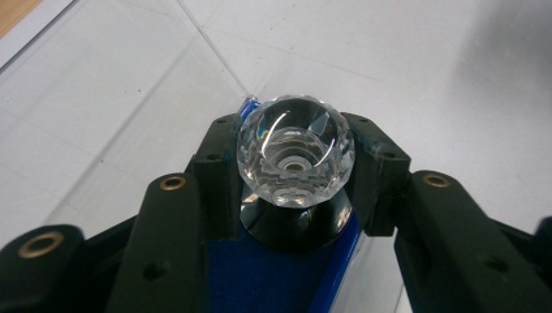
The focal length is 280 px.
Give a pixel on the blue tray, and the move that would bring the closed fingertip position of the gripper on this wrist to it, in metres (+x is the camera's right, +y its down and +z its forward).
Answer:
[261, 274], offset (-0.012, 0.057, 0.017)

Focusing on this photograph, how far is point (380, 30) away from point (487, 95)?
0.079 metres

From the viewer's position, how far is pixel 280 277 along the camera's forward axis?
0.124 meters

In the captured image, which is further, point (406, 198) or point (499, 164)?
point (499, 164)

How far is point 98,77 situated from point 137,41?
0.040 metres

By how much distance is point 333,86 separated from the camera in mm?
179

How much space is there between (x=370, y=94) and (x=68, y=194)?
192 millimetres

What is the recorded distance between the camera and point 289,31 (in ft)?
0.660

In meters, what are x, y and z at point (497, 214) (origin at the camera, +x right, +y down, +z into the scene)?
(0.110, 0.029, 0.139)

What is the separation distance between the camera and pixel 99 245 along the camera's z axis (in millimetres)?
68

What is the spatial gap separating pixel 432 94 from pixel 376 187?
11.9 cm

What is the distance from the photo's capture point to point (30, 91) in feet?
0.664

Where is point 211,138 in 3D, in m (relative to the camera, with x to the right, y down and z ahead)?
(-0.021, -0.006, 0.093)

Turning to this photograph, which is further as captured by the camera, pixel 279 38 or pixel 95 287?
pixel 279 38

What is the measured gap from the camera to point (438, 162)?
15.3cm

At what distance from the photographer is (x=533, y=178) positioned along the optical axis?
0.145 metres

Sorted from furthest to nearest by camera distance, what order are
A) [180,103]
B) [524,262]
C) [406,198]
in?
1. [180,103]
2. [406,198]
3. [524,262]

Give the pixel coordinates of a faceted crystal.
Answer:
(296, 153)

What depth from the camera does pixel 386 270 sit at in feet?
0.439
